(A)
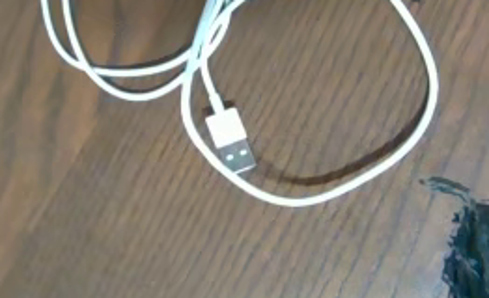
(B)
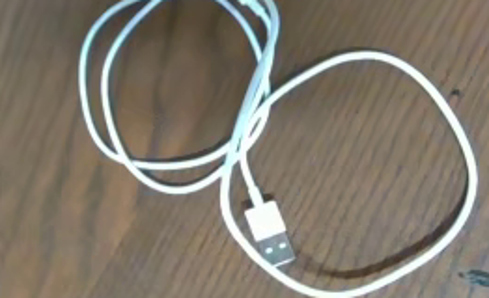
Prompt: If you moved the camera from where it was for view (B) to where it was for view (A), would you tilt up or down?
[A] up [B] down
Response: B

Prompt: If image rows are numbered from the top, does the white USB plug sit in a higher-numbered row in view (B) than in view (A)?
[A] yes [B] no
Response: A

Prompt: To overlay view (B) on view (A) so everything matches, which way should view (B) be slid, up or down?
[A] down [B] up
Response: B

